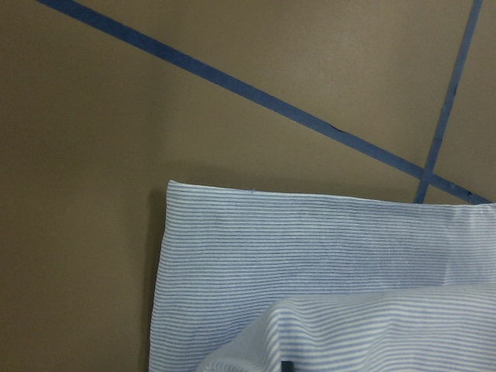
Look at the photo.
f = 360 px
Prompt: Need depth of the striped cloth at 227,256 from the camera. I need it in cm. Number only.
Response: 24.5

